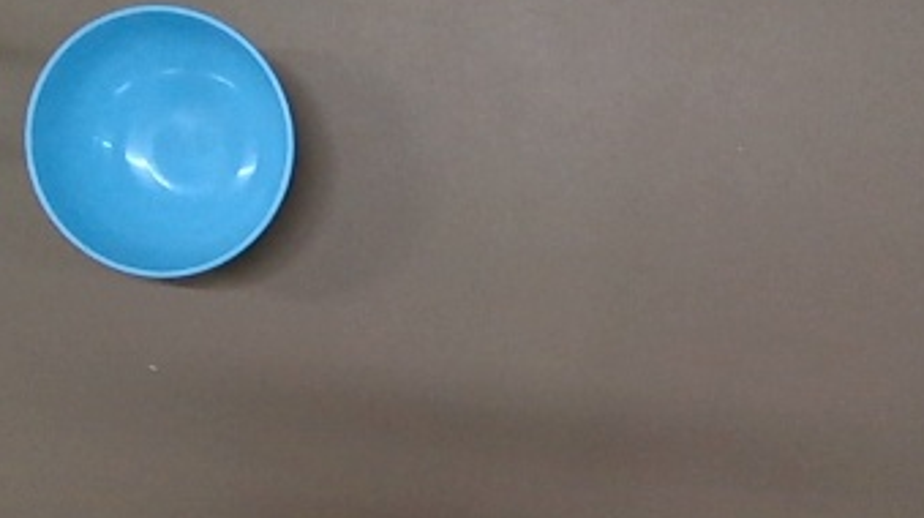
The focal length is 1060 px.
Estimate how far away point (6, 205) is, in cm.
57.5
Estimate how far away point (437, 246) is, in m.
0.575
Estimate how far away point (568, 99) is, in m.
0.570
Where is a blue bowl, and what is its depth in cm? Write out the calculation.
Pixel: (156, 110)
Edge pixels: (159, 6), (159, 276)
Apparent span = 276 - 6 = 270 px
Actual span: about 13.5 cm
Distance from the camera = focal length * actual span / apparent span = 1060 * 13.5 / 270 = 53.0 cm
